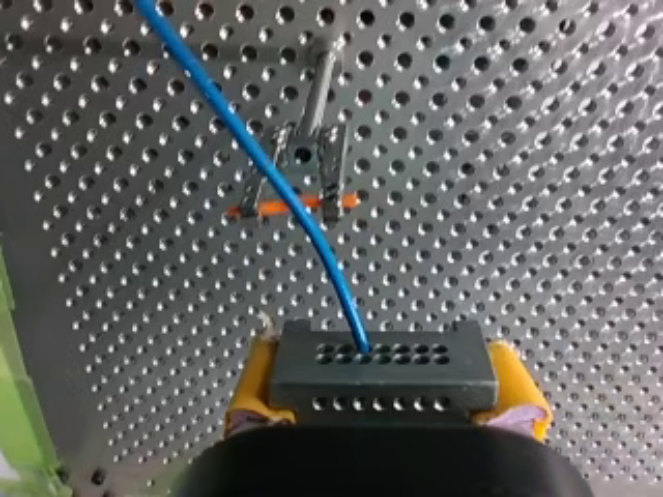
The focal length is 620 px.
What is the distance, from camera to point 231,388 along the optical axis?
1.520 feet

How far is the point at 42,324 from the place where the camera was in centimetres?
44.0

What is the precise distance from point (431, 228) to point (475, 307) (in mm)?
70

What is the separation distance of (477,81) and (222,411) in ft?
0.998

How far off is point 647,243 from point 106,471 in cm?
44.9

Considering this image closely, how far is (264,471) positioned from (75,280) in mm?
374

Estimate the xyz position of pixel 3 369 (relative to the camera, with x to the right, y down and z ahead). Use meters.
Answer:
(-0.236, 0.088, 0.467)

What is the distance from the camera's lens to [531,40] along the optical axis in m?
0.314

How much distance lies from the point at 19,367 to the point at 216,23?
0.970 feet

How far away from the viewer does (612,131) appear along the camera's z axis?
0.336 metres

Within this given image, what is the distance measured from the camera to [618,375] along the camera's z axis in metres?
0.432

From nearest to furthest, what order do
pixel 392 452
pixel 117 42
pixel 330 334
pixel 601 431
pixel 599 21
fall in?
pixel 392 452
pixel 330 334
pixel 599 21
pixel 117 42
pixel 601 431

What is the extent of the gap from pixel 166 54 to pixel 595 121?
23.1 centimetres

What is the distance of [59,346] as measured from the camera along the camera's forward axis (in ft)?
1.482

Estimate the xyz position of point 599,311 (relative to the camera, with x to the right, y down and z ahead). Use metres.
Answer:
(0.179, 0.042, 0.406)

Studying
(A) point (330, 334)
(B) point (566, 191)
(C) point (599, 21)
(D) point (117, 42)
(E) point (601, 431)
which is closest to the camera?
(A) point (330, 334)

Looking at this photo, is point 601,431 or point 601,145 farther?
point 601,431

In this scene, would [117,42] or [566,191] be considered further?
[566,191]

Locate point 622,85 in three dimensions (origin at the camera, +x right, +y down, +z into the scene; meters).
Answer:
(0.153, -0.086, 0.322)

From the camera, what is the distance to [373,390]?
0.110m

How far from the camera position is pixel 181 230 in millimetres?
395

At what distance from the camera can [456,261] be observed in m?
0.390
